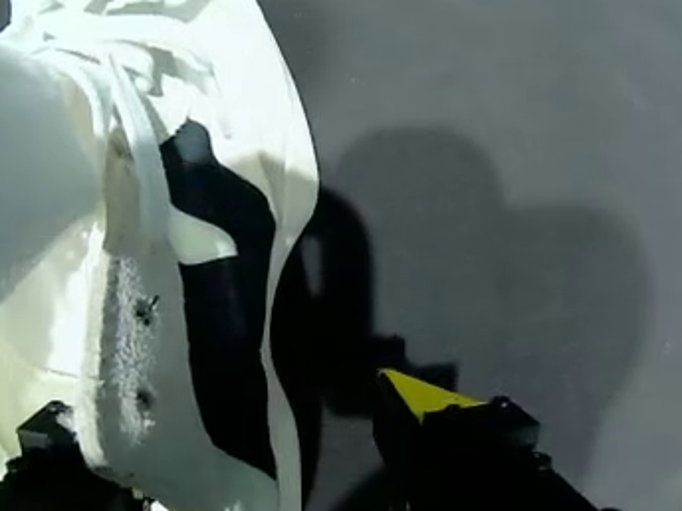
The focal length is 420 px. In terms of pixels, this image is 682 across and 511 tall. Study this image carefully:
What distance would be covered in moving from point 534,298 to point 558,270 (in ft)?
0.054

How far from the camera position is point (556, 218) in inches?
6.56

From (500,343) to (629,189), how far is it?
0.326 feet

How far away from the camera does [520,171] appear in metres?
0.166

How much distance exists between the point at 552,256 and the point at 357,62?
0.117 metres

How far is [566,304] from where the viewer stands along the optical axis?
0.167m

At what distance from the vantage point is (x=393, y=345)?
0.540ft

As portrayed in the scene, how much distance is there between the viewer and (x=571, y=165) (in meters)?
0.167

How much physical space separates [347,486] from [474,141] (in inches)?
6.12

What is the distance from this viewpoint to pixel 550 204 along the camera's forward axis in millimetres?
166

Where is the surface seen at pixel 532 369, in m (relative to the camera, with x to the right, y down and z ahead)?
(0.085, 0.050, 0.167)

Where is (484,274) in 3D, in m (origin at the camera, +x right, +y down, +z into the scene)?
(0.059, 0.008, 0.166)

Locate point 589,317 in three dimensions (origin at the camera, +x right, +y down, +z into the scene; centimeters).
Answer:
(11.5, 3.0, 16.7)

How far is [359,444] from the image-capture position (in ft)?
0.540

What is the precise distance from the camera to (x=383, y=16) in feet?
0.537

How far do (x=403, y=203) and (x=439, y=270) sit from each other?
30 millimetres

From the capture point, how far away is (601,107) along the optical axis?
167 millimetres

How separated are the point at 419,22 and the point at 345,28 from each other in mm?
34
